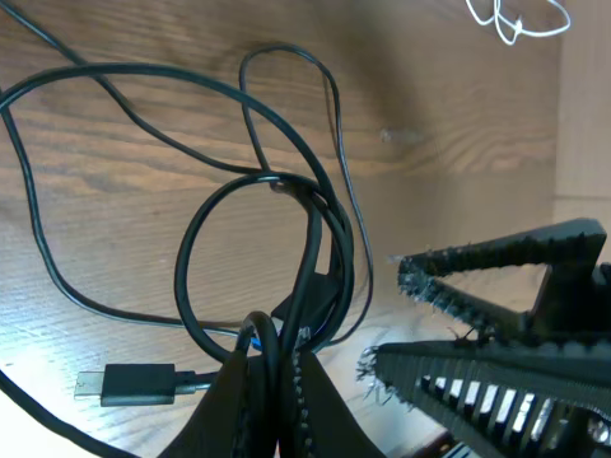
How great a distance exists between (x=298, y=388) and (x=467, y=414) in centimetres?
8.5

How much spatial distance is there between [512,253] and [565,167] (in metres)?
0.78

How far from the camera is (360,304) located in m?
0.46

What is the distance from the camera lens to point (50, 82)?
23.9 centimetres

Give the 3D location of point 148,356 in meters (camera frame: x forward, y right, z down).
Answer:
(0.298, -0.117, 0.095)

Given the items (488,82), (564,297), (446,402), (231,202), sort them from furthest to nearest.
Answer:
(488,82) → (231,202) → (564,297) → (446,402)

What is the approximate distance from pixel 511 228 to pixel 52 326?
2.254 ft

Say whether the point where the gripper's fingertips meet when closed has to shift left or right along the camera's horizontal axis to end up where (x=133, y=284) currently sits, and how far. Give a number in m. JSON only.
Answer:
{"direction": "left", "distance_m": 0.115}

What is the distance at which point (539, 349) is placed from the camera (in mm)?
123

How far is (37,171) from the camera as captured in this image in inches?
9.39

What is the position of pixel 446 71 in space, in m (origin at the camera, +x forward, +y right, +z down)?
(0.541, 0.178, -0.201)

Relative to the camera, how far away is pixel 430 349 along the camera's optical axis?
138mm

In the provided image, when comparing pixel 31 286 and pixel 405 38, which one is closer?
pixel 31 286

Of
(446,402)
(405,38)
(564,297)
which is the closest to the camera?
(446,402)

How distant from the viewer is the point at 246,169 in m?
0.34

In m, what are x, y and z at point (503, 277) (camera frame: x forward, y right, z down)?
(0.709, 0.326, 0.081)

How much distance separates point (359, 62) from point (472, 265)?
1.015ft

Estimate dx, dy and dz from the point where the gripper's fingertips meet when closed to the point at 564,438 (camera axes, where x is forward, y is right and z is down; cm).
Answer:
(2.8, 8.2, 2.6)

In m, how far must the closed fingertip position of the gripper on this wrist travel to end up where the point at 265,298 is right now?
0.28

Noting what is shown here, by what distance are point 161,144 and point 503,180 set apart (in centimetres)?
57.1

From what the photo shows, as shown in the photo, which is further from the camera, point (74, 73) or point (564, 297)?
point (74, 73)

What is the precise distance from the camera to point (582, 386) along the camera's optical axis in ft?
0.36

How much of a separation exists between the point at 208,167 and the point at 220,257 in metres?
0.07

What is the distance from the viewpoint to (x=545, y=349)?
0.12m

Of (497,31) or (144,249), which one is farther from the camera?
(497,31)

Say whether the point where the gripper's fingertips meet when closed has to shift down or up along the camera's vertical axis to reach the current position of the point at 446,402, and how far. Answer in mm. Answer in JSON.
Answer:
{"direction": "down", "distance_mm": 23}

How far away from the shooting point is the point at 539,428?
0.12 metres
